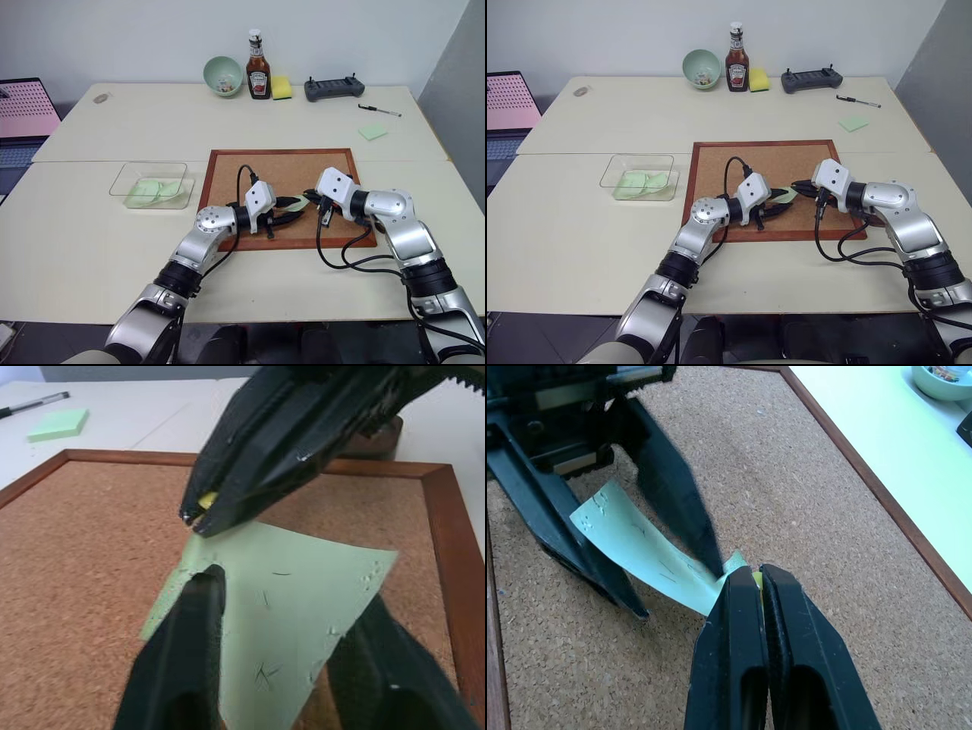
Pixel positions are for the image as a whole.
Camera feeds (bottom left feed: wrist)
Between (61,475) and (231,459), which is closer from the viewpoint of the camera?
(231,459)

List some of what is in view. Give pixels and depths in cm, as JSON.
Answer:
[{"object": "green note", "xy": [294, 610], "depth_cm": 9.4}]

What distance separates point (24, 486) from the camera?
0.831 feet

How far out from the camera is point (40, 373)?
2.285ft

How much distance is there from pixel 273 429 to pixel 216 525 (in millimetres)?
30

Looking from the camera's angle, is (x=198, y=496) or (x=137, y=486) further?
(x=137, y=486)

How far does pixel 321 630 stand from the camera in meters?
0.082

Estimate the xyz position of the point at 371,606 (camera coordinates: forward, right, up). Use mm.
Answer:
(76, 28, -13)

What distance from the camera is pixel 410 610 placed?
0.138m

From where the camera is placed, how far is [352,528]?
18.2 centimetres

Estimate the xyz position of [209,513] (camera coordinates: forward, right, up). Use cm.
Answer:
(10.0, -0.9, 0.9)

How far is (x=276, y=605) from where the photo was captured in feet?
0.330

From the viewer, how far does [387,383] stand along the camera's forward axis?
10.1 cm

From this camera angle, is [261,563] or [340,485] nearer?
[261,563]

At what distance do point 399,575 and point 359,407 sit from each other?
0.083m

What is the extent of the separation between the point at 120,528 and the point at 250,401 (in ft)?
0.416

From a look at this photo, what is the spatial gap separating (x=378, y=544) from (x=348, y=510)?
3.1cm

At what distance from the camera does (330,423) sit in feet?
0.318
